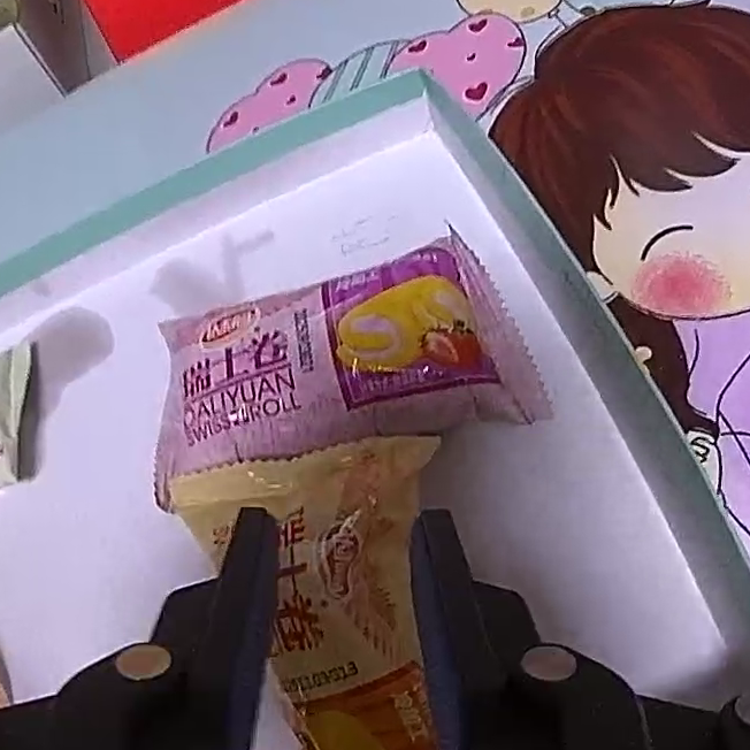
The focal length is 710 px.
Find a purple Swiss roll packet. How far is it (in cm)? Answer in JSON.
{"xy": [410, 344], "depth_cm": 17.8}
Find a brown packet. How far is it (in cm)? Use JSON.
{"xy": [345, 505], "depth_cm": 15.1}
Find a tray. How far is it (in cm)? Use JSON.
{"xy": [588, 510], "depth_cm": 17.6}
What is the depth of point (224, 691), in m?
0.08
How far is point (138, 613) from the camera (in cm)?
19.8
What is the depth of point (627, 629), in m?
0.16
